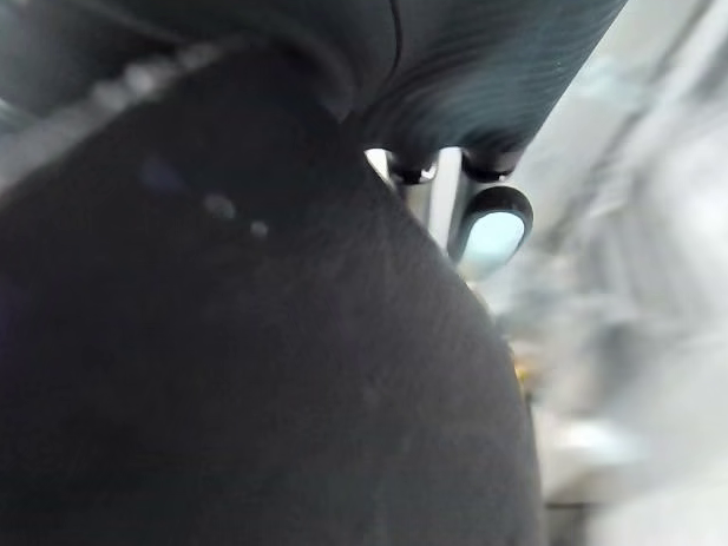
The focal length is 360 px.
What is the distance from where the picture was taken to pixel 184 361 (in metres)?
0.035

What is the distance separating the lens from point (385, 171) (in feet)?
0.343

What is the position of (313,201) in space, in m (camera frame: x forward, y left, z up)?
(0.051, 0.007, 0.010)

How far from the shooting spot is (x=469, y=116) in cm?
9.1

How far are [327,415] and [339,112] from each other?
57 mm

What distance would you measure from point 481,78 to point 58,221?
0.239 ft

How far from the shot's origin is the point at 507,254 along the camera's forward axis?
0.437 feet

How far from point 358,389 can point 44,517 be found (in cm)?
2.9

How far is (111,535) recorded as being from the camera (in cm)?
2.6

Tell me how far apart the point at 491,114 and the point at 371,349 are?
0.071m

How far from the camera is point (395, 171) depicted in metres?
0.111

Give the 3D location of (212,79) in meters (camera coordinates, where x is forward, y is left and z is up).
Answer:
(0.045, 0.019, 0.024)

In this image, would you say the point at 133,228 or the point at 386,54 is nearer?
the point at 133,228

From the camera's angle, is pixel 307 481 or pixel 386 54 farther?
pixel 386 54

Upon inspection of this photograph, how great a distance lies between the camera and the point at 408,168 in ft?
0.340

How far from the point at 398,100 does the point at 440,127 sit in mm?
21

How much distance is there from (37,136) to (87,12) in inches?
0.66

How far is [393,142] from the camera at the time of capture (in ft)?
0.312

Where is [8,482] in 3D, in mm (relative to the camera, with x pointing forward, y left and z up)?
(25, 27, -16)

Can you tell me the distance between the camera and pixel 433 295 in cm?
6.2

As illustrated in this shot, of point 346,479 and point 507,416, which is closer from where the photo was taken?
point 346,479
